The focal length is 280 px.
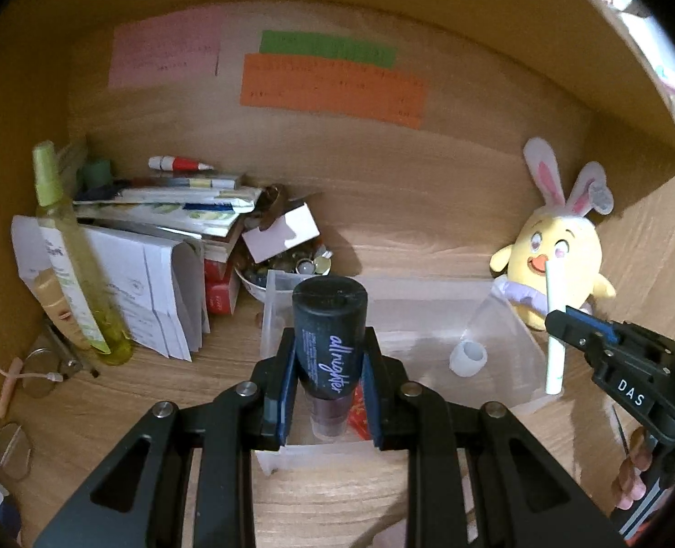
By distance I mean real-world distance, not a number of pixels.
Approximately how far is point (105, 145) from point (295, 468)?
0.412 metres

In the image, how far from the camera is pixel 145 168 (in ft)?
0.869

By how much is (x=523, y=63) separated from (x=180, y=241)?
444 millimetres

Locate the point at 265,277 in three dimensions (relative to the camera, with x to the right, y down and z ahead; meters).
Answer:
(-0.074, 0.004, 0.280)

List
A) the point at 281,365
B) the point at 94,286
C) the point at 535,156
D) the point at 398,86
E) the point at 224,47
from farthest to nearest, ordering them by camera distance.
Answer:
the point at 535,156 → the point at 398,86 → the point at 224,47 → the point at 94,286 → the point at 281,365

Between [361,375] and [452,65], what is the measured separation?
34.0cm

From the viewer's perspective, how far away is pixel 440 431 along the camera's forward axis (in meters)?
0.058

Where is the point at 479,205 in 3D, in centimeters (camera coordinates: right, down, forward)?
(20.7, -9.8, 36.3)

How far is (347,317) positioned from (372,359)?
1.9 centimetres

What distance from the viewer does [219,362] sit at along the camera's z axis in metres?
0.250

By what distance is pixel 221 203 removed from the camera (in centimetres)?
21.6

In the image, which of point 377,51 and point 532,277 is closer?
point 377,51

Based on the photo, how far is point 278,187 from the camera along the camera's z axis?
0.281 m

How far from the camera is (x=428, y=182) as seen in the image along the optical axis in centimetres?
33.5

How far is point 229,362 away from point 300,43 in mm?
338

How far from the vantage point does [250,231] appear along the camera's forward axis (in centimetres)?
26.4

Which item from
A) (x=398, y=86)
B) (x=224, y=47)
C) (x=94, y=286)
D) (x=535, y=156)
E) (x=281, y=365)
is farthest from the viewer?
(x=535, y=156)

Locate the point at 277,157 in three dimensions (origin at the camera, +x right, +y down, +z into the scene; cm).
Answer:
(-6.7, -13.3, 29.4)

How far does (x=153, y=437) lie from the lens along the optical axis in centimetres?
5.0

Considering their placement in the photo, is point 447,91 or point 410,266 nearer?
point 447,91

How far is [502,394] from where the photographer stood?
0.250 meters

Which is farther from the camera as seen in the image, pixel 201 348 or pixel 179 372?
pixel 201 348

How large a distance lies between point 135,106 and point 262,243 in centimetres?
23.7
